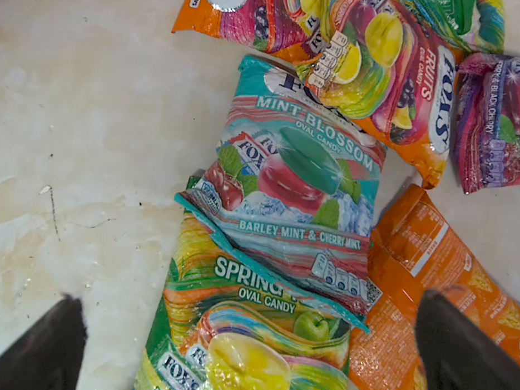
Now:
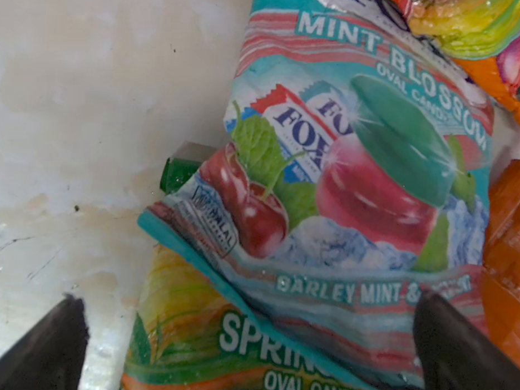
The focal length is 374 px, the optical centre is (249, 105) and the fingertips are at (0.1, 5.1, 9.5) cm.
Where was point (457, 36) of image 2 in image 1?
[345, 106]
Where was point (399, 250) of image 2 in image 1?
[303, 212]
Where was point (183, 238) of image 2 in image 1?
[195, 207]
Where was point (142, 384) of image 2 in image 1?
[174, 291]
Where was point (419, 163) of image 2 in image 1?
[316, 170]
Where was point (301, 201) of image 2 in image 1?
[250, 183]
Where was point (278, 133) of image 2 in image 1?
[239, 152]
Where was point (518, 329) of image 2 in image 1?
[405, 286]
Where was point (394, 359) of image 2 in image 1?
[302, 269]
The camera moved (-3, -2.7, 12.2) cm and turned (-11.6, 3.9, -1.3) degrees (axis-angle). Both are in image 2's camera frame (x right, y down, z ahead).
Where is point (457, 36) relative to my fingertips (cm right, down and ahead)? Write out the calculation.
In image 1: (345, 106)
Lens distortion: small
Without the rotation = (345, 106) rotated by (11.6, -3.9, 1.3) degrees = (321, 32)
Parallax in x = 321 - 457 = -136 px
Pixels from centre = 321 - 249 = 72 px
Depth = (focal length × move right - pixels from centre × move ahead) / parallax = (374 × (-3) - 72 × 12.2) / (-136) = (-1122 - 878.4) / (-136) = -2000.4 / (-136) = 14.7 cm
Right of the camera ≈ 8.2 cm
Down from the camera ≈ -2.5 cm
From the fingertips = (right, down, depth) - fingertips = (8.2, -2.5, 14.7) - (0.1, 5.1, 9.5) = (8.1, -7.6, 5.2) cm
Between the fingers? no
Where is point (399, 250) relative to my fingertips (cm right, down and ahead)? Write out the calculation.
In image 1: (303, 212)
Lens distortion: small
Without the rotation = (303, 212) rotated by (11.6, -3.9, 1.3) degrees = (274, 134)
Parallax in x = 274 - 399 = -125 px
Pixels from centre = 274 - 249 = 25 px
Depth = (focal length × move right - pixels from centre × move ahead) / parallax = (374 × (-3) - 25 × 12.2) / (-125) = (-1122 - 305) / (-125) = -1427 / (-125) = 11.4 cm
Right of the camera ≈ 4.6 cm
Down from the camera ≈ 4.1 cm
From the fingertips = (right, down, depth) - fingertips = (4.6, 4.1, 11.4) - (0.1, 5.1, 9.5) = (4.5, -1.0, 1.9) cm
Between the fingers? no
